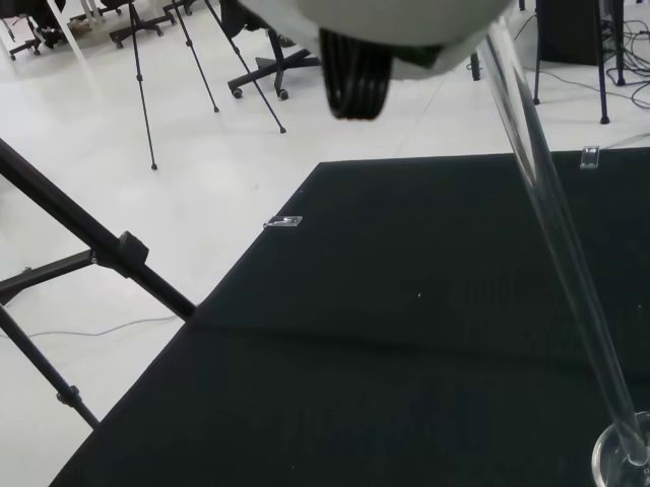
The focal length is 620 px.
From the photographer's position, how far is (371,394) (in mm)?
483

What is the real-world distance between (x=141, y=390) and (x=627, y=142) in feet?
6.663

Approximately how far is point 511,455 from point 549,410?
46 mm

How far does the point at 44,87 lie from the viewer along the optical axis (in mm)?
5014

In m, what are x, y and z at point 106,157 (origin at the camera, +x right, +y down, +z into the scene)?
(-1.180, -0.464, 3.325)

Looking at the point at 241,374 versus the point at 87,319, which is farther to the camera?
the point at 87,319

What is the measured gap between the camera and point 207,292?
6.643ft

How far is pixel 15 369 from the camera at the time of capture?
2005 mm

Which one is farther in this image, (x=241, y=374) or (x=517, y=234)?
(x=517, y=234)

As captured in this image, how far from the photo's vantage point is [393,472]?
0.420 m

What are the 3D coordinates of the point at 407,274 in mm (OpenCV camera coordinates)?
(77, 29, 599)

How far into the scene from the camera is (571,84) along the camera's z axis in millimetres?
2623

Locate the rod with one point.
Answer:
(558,238)

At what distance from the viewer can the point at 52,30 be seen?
6137 mm

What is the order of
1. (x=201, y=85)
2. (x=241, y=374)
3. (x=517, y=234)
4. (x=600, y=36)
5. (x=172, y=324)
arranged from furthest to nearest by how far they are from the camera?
(x=201, y=85)
(x=600, y=36)
(x=172, y=324)
(x=517, y=234)
(x=241, y=374)

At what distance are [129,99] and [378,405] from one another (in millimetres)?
4034

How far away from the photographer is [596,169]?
0.669 metres

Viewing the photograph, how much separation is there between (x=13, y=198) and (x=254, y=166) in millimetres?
1346
